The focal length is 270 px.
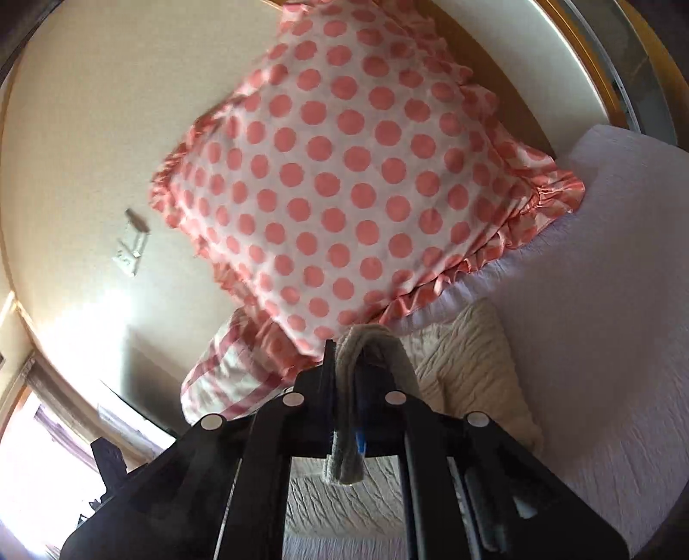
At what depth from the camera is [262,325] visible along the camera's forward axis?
436 mm

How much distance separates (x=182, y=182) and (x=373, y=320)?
1.191ft

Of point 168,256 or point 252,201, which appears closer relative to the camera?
point 252,201

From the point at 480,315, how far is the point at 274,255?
0.255 meters

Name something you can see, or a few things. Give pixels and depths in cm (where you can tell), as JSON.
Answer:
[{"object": "polka-dot pillow", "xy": [345, 172], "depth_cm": 28.1}, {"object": "sweater", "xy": [465, 358], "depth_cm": 20.0}, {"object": "bedspread", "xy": [603, 302]}]

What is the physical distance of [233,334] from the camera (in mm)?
445

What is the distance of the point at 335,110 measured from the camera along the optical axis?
247mm

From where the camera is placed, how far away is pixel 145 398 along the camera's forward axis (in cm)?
86.3

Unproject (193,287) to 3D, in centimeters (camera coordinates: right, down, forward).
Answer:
(-34.8, 1.8, 54.5)

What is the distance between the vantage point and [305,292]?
35.0cm

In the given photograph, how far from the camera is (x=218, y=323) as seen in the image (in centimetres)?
59.8

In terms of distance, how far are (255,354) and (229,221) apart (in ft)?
0.736

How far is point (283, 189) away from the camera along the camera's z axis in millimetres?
295

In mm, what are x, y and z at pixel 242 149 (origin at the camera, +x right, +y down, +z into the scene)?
(-126, -161, 283)

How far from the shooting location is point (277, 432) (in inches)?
2.48

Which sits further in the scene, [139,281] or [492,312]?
[139,281]

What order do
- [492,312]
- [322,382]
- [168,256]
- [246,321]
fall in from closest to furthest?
1. [322,382]
2. [492,312]
3. [246,321]
4. [168,256]

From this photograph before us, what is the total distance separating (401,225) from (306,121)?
0.161 metres
